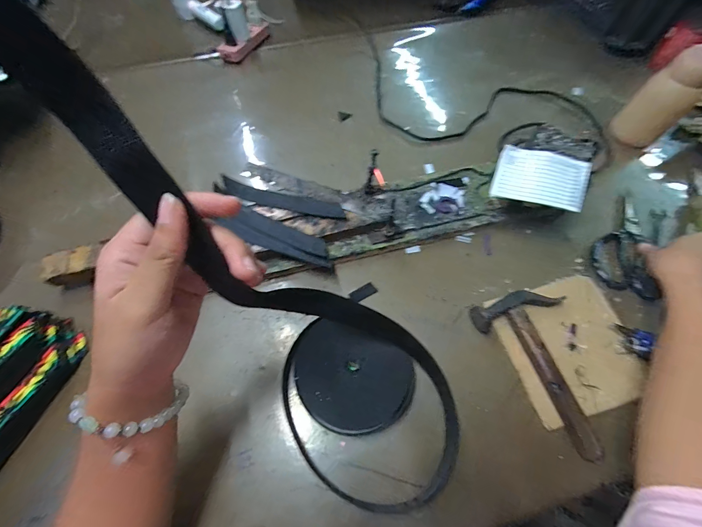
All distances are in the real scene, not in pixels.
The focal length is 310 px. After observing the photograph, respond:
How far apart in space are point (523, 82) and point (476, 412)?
0.669 metres

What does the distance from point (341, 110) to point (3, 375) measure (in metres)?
0.587

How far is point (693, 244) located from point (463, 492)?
0.377m

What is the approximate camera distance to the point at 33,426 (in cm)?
33.8

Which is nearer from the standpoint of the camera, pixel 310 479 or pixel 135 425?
pixel 135 425

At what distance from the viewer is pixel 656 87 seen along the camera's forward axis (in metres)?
0.498

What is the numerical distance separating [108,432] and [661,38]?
3.427 feet

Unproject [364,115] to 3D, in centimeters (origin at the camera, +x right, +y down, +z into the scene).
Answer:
(2.5, -27.4, 57.6)

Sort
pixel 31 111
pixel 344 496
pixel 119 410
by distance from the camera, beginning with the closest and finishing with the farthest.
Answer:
pixel 119 410 < pixel 344 496 < pixel 31 111

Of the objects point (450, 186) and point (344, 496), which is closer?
point (344, 496)

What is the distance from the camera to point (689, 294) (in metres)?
0.325

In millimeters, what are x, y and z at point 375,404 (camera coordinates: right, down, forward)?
(27, 156, 347)

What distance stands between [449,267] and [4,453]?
545mm

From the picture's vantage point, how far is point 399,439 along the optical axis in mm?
338

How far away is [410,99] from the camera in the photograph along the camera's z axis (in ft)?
1.947

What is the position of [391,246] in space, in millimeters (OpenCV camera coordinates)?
(57, -25, 438)

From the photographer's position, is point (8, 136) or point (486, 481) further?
point (8, 136)

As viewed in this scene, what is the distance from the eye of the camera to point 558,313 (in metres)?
0.407

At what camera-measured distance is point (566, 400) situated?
1.142 feet

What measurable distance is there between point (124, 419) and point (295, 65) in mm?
690

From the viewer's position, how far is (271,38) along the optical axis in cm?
69.6

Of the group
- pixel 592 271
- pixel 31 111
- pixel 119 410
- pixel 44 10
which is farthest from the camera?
pixel 44 10

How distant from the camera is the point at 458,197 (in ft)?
1.544
